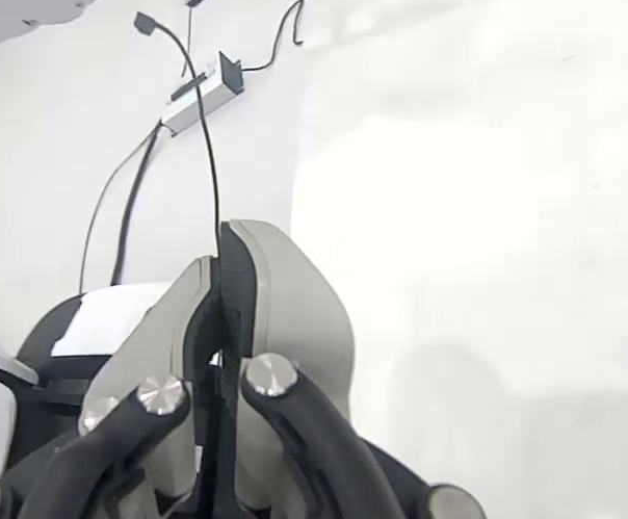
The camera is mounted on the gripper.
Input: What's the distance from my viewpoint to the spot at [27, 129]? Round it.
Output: Approximately 1.9 m.
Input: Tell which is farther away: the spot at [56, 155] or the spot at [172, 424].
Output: The spot at [56, 155].
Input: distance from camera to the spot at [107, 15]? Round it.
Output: Approximately 2.0 m.
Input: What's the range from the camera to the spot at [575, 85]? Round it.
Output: Approximately 0.3 m.
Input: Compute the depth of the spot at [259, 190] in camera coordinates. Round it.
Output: Approximately 1.2 m.
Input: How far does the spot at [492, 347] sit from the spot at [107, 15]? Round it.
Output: Approximately 2.2 m.
